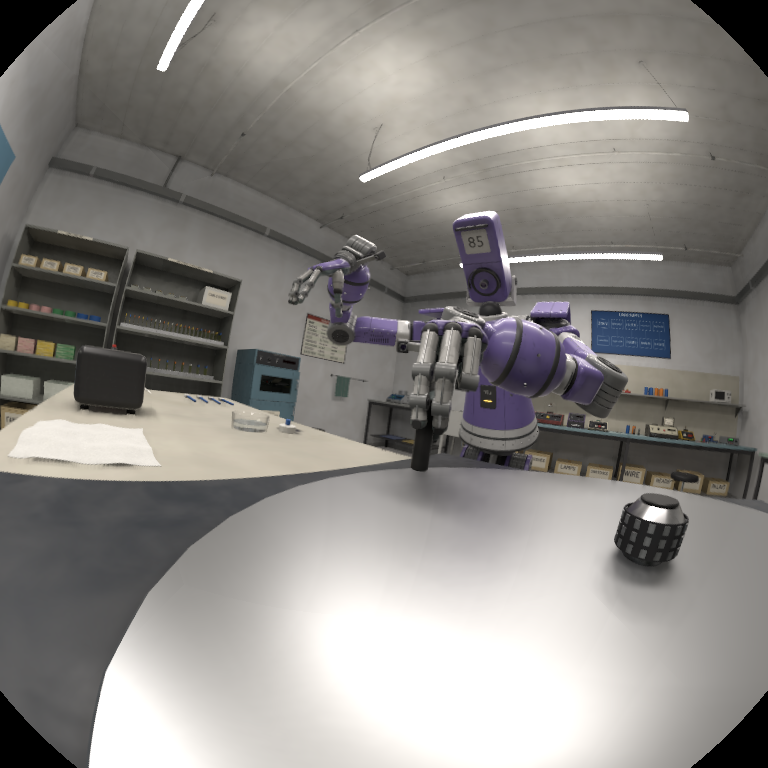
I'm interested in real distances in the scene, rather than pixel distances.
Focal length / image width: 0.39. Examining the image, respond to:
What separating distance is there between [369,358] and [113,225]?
422.4 centimetres

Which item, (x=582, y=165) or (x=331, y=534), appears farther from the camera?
(x=582, y=165)

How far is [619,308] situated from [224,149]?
531.8 cm

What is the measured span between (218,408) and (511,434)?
92.4 centimetres

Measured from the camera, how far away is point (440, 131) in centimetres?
194.0

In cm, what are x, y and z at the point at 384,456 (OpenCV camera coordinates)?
(0.1, 13.9, 55.7)

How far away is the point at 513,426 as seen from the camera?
0.837 meters

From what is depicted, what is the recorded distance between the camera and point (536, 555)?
0.342ft

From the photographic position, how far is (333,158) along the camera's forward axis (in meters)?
2.465

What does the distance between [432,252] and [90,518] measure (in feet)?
16.345

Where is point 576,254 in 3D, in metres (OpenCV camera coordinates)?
(2.031, -1.367, 2.458)

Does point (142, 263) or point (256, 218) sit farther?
point (256, 218)

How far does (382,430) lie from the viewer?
17.695ft

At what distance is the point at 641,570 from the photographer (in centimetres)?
7.5

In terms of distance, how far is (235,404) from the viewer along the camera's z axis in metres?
1.045

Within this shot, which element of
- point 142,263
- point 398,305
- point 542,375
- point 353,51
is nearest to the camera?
point 542,375

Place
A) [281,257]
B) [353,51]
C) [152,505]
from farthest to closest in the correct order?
[281,257], [353,51], [152,505]

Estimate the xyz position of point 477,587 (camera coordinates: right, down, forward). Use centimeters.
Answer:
(3.3, 7.1, 8.3)

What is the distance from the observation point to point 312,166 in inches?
102.42

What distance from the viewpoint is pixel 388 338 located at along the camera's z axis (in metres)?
0.939

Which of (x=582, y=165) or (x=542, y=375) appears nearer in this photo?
(x=542, y=375)

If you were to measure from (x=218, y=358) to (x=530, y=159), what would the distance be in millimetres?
3796

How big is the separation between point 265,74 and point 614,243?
436.1 centimetres
